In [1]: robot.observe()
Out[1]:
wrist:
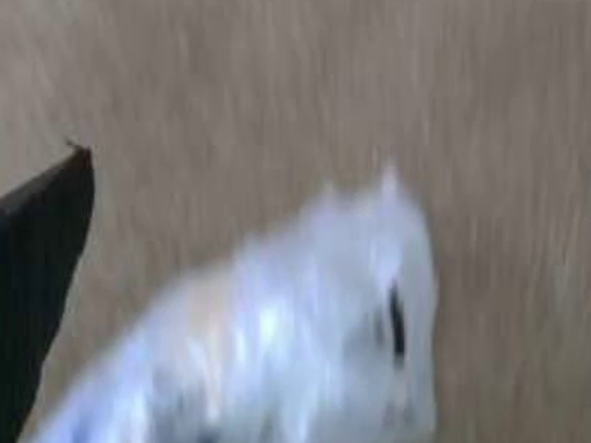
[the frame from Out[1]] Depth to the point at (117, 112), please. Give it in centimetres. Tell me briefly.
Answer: 33.5 cm.
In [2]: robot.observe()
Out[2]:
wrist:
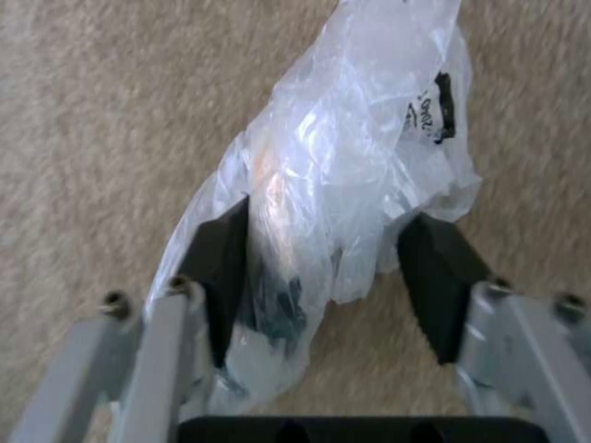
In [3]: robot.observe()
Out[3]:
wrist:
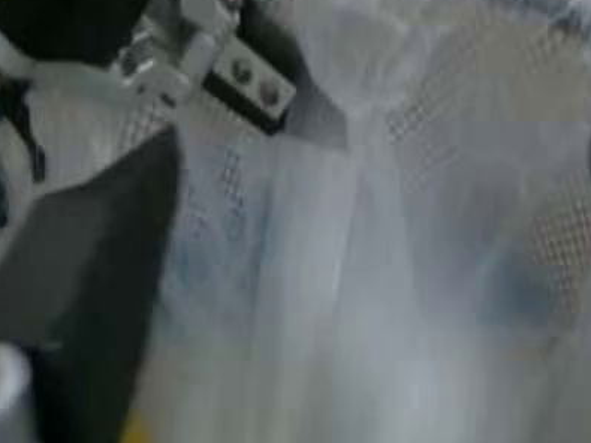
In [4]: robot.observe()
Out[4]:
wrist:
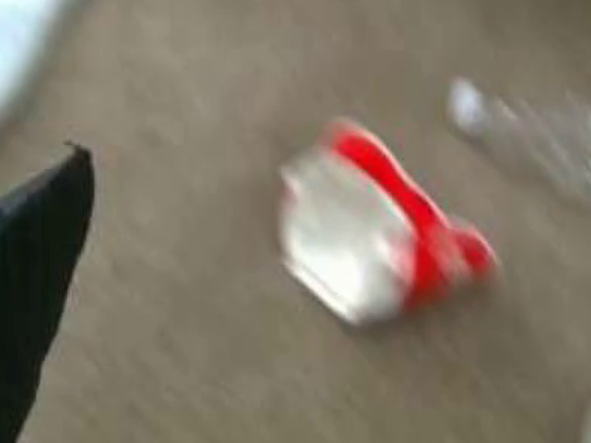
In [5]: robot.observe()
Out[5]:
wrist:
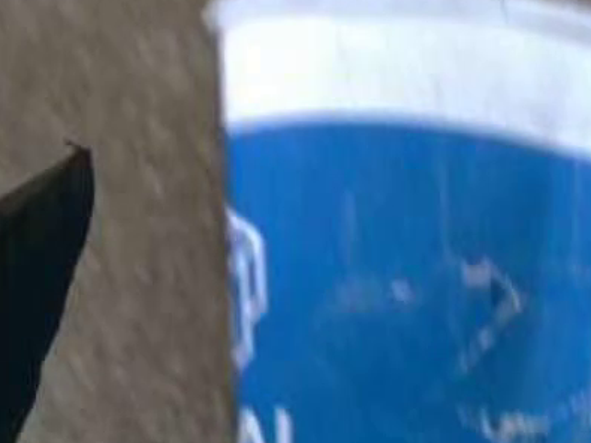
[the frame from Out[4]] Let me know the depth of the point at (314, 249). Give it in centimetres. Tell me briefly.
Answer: Maybe 50.9 cm.
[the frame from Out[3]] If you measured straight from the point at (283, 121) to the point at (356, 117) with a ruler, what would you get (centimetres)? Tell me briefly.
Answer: About 2.0 cm apart.
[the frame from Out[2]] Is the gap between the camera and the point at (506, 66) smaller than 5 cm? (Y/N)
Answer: N
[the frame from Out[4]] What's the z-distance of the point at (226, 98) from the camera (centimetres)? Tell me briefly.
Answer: 62.8 cm or so.
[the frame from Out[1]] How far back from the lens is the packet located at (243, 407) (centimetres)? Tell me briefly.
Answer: About 23.5 cm.
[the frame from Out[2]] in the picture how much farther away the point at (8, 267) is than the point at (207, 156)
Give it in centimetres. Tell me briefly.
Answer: Roughly 2.5 cm farther from the camera.
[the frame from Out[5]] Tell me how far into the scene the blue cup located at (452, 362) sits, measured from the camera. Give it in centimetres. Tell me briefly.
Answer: Estimated at 14.1 cm.
